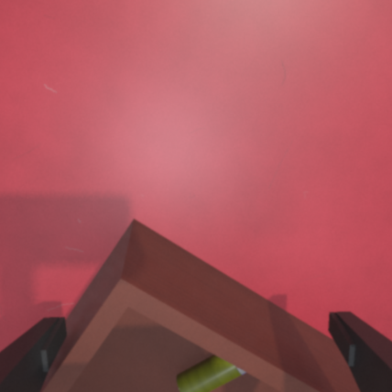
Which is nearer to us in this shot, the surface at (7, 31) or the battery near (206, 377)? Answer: surface at (7, 31)
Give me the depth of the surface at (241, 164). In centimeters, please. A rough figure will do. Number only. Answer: 19
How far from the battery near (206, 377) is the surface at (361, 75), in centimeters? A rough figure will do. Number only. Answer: 15
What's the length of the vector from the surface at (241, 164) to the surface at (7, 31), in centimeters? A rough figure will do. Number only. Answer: 11
